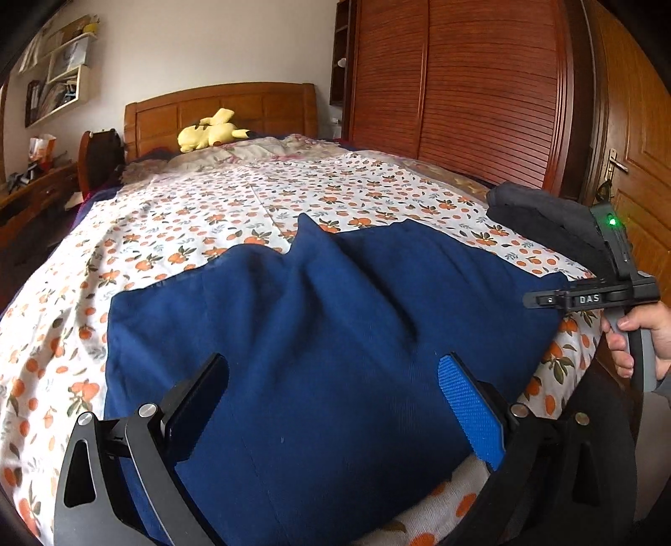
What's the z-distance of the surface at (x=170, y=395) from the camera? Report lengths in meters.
0.07

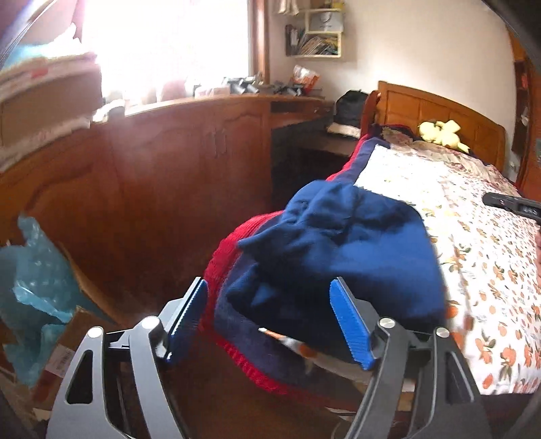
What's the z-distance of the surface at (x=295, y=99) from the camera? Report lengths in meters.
1.17

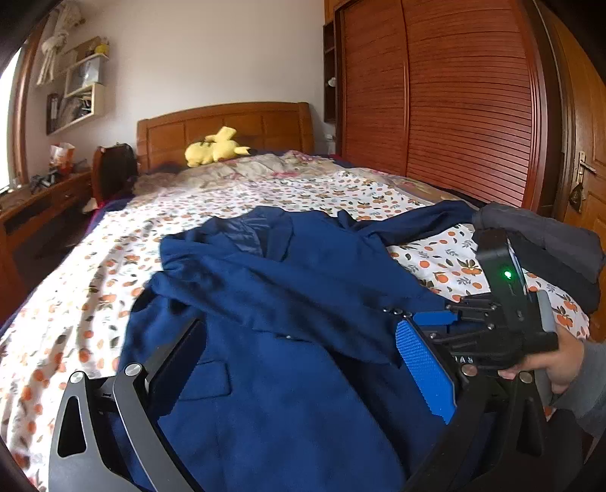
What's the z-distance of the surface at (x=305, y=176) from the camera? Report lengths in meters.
1.17

